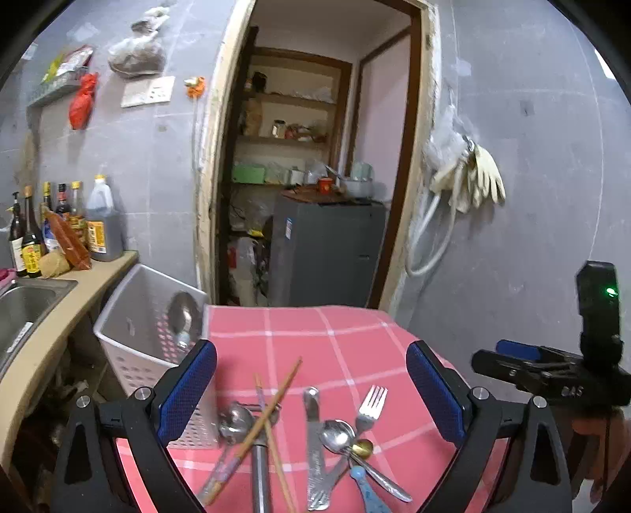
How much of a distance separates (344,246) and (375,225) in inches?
8.13

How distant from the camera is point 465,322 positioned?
0.699 meters

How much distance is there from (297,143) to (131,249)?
5.341 feet

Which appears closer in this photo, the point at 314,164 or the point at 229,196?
the point at 229,196

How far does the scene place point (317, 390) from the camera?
28.7 centimetres

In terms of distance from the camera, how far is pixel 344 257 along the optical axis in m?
1.236

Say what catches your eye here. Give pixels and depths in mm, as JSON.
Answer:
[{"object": "white perforated plastic caddy", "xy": [134, 315], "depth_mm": 179}, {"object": "loose metal utensils", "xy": [339, 434], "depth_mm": 226}, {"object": "pink checked tabletop", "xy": [315, 335], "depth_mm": 385}]

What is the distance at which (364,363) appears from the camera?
0.336 meters

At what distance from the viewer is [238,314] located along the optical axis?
1.383ft

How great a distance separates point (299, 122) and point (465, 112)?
4.885 feet

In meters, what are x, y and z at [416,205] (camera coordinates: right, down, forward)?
(0.379, -0.250, 0.799)

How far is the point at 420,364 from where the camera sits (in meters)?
0.091

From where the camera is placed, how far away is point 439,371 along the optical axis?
79mm

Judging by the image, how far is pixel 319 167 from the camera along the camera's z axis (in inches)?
71.76

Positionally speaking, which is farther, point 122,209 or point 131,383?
point 122,209

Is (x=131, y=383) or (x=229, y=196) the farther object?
(x=229, y=196)

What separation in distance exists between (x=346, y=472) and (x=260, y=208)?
1870 mm

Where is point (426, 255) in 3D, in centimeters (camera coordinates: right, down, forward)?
(44.4, -7.2, 86.6)
